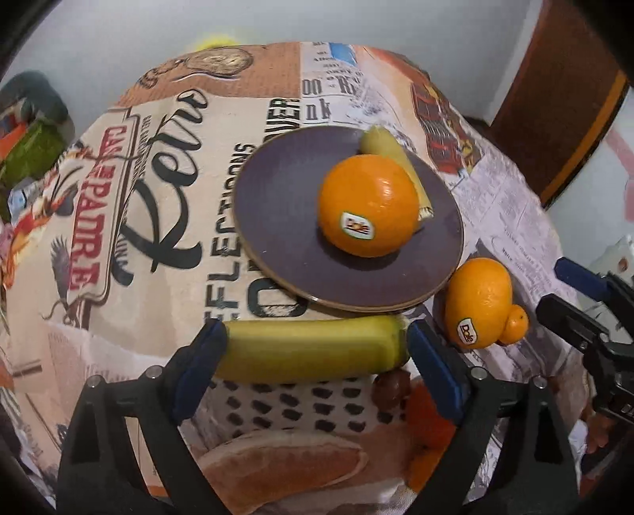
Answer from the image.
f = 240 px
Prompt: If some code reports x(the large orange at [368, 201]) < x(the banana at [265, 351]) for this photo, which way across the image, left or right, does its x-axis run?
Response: Left

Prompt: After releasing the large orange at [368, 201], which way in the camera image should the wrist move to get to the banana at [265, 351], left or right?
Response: Left

